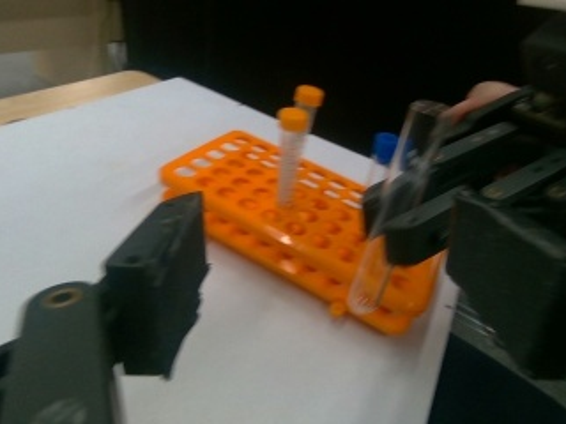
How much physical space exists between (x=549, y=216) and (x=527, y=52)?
0.243ft

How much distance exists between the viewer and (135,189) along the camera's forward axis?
38.1 cm

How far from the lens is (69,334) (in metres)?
0.061

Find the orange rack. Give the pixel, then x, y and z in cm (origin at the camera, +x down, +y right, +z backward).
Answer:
(303, 219), at (0.7, 1.7, -32.7)

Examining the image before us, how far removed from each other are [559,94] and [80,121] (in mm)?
476

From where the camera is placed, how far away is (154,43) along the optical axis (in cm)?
138.7

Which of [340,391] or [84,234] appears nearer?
[340,391]

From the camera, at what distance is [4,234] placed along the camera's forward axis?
0.306m

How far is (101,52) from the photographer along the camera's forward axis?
171.2 cm

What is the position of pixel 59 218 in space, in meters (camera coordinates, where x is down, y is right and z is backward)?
(0.005, -0.193, -0.332)

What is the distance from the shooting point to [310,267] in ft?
1.004

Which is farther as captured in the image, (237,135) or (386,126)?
(386,126)

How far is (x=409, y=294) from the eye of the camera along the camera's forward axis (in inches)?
10.67

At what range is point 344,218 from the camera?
13.26 inches

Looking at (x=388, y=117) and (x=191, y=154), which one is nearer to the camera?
(x=191, y=154)

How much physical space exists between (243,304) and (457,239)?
0.729 ft

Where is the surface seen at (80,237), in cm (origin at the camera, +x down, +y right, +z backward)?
(2.1, -16.8, -31.9)

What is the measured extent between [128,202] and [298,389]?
23.1cm
